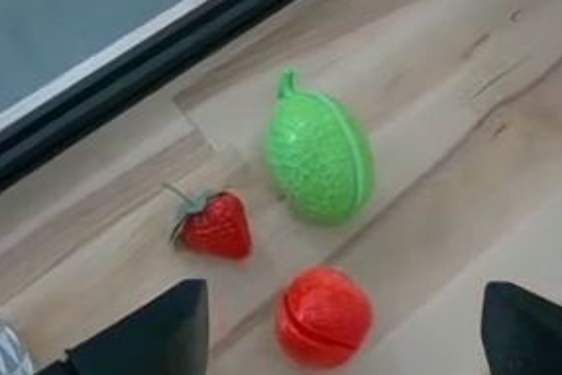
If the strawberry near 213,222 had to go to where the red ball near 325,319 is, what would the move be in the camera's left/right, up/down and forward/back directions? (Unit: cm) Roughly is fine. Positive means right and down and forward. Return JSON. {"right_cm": 5, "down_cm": 4, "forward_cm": -3}
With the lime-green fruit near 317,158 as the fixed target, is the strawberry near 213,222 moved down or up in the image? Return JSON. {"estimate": "up"}
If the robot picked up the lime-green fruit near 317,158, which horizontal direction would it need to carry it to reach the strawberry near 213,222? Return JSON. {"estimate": "left"}
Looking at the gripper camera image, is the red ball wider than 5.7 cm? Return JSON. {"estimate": false}
